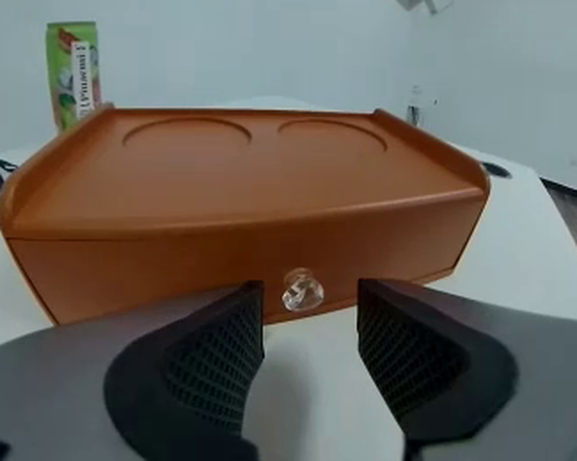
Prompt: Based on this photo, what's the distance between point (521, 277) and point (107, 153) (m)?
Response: 0.308 metres

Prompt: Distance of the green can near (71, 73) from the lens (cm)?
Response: 20.7 centimetres

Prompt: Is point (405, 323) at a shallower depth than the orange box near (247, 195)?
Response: yes

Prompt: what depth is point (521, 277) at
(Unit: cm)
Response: 18.1 centimetres

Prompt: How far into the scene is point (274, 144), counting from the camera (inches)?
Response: 6.6 inches

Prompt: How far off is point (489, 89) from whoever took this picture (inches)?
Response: 75.8 inches

